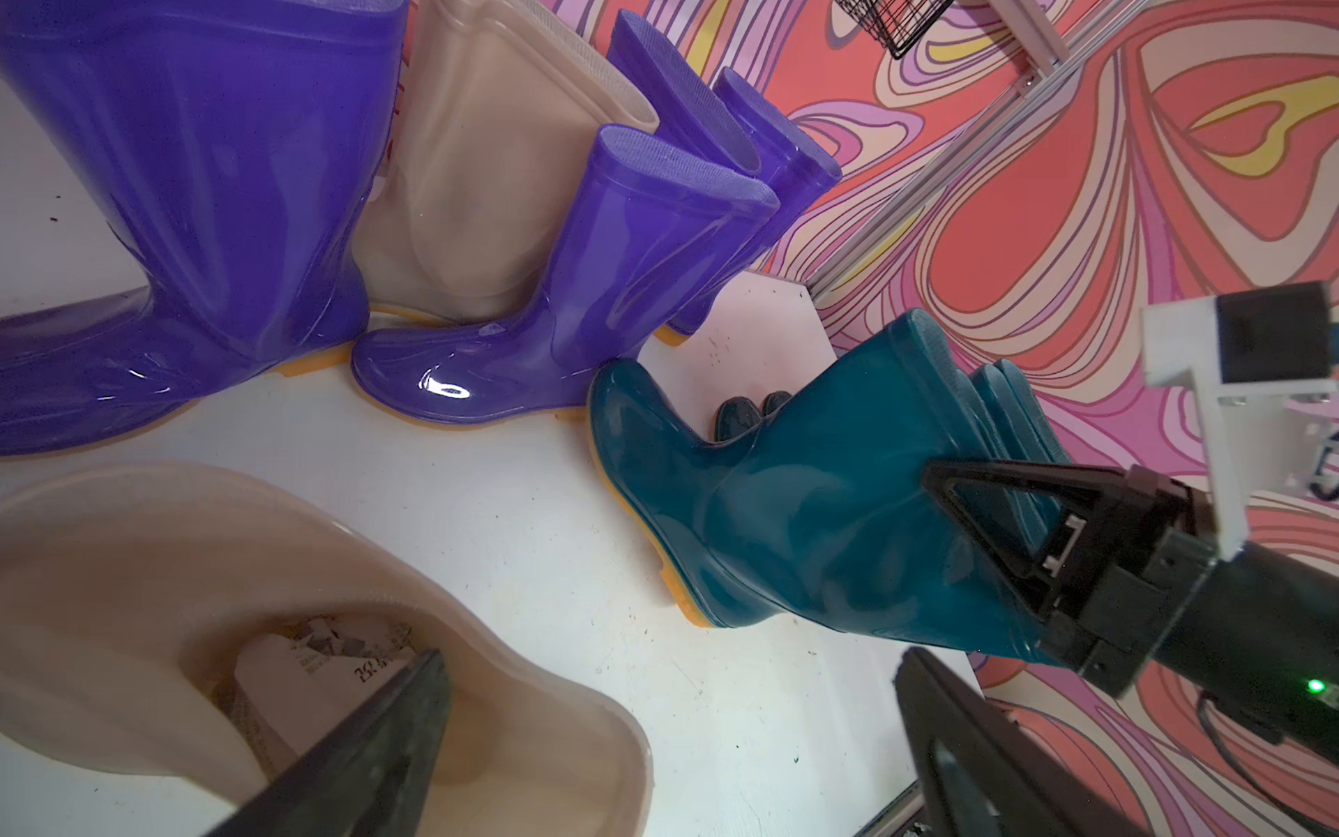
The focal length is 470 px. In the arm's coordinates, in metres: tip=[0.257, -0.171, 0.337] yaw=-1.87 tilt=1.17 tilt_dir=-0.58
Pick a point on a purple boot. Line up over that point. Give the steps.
Purple boot: at (667, 213)
Spot straight below the gripper: (547, 706)
Error right in the picture ≈ 0.038 m
Error up in the picture ≈ 0.262 m
Picture right, in the arm's axes = (cos(yaw), sin(yaw)) = (cos(-1.87), sin(-1.87)) = (-0.295, -0.956)
Picture up, in the arm's axes = (-sin(yaw), cos(yaw)) = (0.956, -0.295)
Move = error right × picture right + error up × picture up = 0.038 × (-0.295, -0.956) + 0.262 × (0.956, -0.295) = (0.239, -0.114) m
Target = tip + move = (0.257, -0.171) + (0.239, -0.114) = (0.496, -0.285) m
Distance to move = √(0.239² + (-0.114)²) = 0.265 m
Lined up already (within 0.02 m)? 0.265 ≥ 0.02, so no
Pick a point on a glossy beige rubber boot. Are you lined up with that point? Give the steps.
Glossy beige rubber boot: at (513, 91)
Spot straight below the gripper: (547, 706)
Error right in the picture ≈ -0.071 m
Error up in the picture ≈ 0.325 m
Picture right, in the arm's axes = (cos(yaw), sin(yaw)) = (cos(-1.87), sin(-1.87)) = (-0.295, -0.956)
Picture up, in the arm's axes = (-sin(yaw), cos(yaw)) = (0.956, -0.295)
Move = error right × picture right + error up × picture up = -0.071 × (-0.295, -0.956) + 0.325 × (0.956, -0.295) = (0.332, -0.028) m
Target = tip + move = (0.257, -0.171) + (0.332, -0.028) = (0.589, -0.199) m
Distance to move = √(0.332² + (-0.028)²) = 0.333 m
Lined up (within 0.02 m)? 0.333 ≥ 0.02, so no
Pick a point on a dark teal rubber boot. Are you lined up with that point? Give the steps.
Dark teal rubber boot: at (792, 518)
Spot straight below the gripper: (547, 706)
Error right in the picture ≈ 0.183 m
Error up in the picture ≈ 0.120 m
Picture right, in the arm's axes = (cos(yaw), sin(yaw)) = (cos(-1.87), sin(-1.87)) = (-0.295, -0.956)
Picture up, in the arm's axes = (-sin(yaw), cos(yaw)) = (0.956, -0.295)
Move = error right × picture right + error up × picture up = 0.183 × (-0.295, -0.956) + 0.120 × (0.956, -0.295) = (0.061, -0.210) m
Target = tip + move = (0.257, -0.171) + (0.061, -0.210) = (0.318, -0.381) m
Distance to move = √(0.061² + (-0.210)²) = 0.219 m
Lined up (within 0.02 m)? 0.219 ≥ 0.02, so no
